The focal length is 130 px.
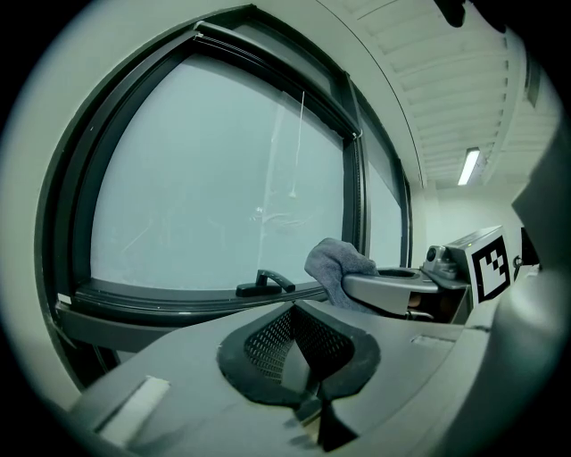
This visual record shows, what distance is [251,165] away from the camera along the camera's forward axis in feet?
1.106

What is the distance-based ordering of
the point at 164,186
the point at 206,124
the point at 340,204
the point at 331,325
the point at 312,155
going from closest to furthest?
the point at 331,325 → the point at 164,186 → the point at 206,124 → the point at 312,155 → the point at 340,204

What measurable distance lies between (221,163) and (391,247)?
4.684 feet

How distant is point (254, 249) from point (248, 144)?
0.955 feet

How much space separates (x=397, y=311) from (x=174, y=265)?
36.8cm

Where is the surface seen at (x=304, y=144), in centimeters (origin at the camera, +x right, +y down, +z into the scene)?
(6.6, -32.2, 46.1)

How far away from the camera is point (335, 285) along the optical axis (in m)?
0.149

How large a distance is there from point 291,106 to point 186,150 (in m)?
0.439

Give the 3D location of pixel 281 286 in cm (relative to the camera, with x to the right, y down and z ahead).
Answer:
(-1.0, 10.0, 22.2)

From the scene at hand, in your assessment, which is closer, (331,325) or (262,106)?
(331,325)

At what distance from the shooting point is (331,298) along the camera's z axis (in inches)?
5.74

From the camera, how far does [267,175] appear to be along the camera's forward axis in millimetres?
366

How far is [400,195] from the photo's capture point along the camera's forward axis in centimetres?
156.5

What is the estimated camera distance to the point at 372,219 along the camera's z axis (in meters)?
0.791

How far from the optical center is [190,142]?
0.801 ft

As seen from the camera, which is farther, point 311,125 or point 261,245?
point 311,125

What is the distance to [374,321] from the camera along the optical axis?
2.46 inches

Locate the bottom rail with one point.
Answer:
[161,299]

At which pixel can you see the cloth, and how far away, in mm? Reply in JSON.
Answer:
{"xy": [338, 265], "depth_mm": 156}
